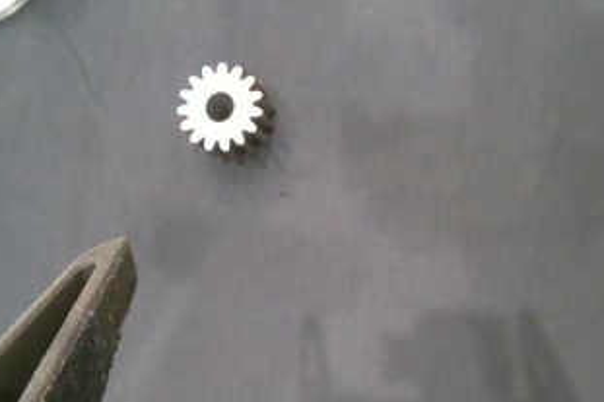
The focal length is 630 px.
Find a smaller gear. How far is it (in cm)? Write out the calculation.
Position in the image: (226, 109)
Edge pixels: (190, 77), (257, 144)
Apparent size = √((257 - 190)² + (144 - 77)²) = 95 px
True size ≈ 4.4 cm
Depth = focal length · true size / apparent size = 630 · 4.4 / 95 = 29.2 cm
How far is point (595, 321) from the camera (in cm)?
28.9
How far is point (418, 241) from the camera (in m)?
0.305
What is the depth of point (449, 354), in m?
0.301
